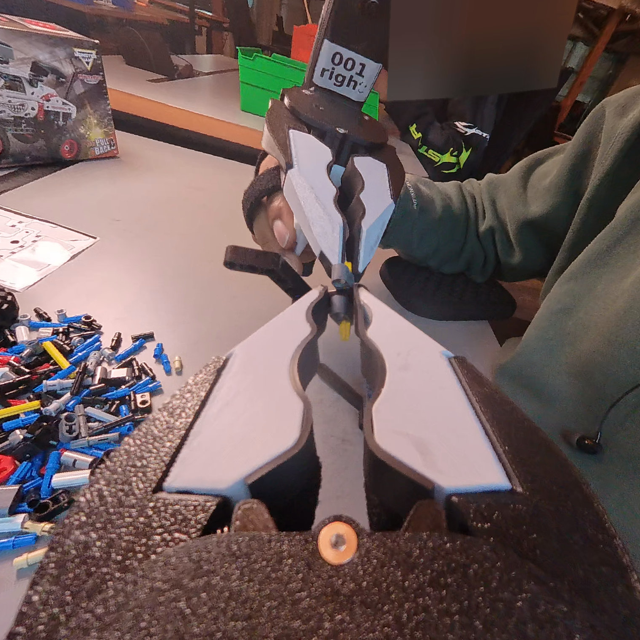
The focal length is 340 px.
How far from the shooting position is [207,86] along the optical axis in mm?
853

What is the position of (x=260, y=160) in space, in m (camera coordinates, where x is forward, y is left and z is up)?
(0.289, 0.047, 0.130)

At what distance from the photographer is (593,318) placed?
24.6cm

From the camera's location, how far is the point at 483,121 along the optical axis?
2.803 ft

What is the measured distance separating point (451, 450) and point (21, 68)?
1.971 feet

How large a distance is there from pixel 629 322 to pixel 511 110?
93.5 cm

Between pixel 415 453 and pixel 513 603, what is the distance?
2.8 cm

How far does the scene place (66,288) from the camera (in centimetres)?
31.6

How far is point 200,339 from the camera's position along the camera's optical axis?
29.9cm

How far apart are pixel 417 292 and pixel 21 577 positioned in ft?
1.22

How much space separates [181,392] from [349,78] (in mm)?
235

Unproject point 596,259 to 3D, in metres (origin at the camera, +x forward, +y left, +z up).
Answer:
(0.260, -0.226, 0.049)

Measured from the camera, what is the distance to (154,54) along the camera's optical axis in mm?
833

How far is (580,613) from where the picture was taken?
0.04m

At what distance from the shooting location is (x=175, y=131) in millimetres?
668

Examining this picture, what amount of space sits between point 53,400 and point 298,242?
17.6 centimetres

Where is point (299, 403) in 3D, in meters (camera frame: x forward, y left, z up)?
(0.082, 0.004, -0.020)

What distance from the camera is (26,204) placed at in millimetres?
408
